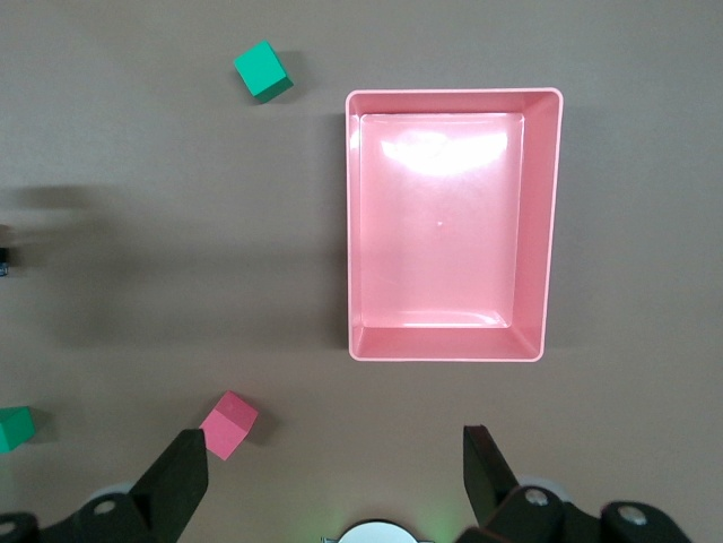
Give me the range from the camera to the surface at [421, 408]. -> 0.671 m
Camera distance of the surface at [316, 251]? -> 0.627 m
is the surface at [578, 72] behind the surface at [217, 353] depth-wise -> No
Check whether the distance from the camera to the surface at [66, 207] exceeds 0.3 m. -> Yes
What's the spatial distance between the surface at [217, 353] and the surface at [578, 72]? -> 0.640 m
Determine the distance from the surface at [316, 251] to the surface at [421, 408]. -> 0.289 m
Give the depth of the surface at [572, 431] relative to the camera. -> 0.668 m
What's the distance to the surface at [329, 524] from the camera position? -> 0.722 m
